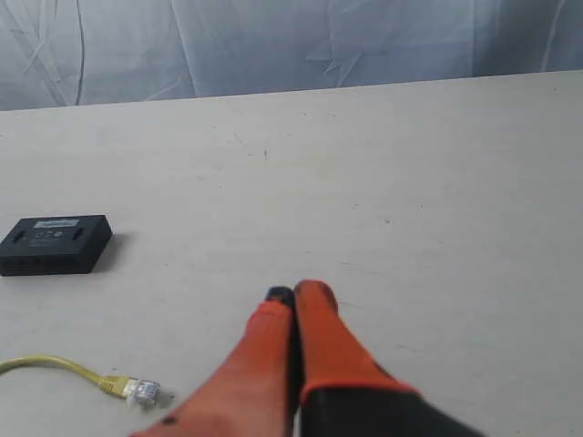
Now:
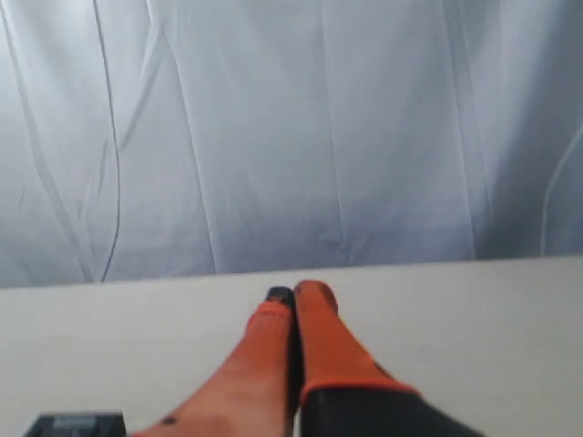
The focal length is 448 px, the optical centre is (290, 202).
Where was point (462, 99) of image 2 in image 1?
out of view
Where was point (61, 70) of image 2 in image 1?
out of view
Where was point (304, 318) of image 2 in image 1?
on the gripper
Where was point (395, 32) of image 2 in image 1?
out of view
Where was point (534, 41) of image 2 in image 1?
out of view
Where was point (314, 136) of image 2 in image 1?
out of view
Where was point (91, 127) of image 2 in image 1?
out of view
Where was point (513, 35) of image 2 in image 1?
out of view
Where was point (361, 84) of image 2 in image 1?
out of view
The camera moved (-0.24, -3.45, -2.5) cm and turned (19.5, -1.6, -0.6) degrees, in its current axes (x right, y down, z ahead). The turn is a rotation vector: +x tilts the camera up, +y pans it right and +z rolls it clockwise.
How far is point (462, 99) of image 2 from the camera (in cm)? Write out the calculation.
Match in image 1: out of view, so can't triangulate
Estimated depth ≈ 61.5 cm
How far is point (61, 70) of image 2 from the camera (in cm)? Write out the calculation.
Match in image 1: out of view, so can't triangulate
Estimated depth ≈ 66.2 cm
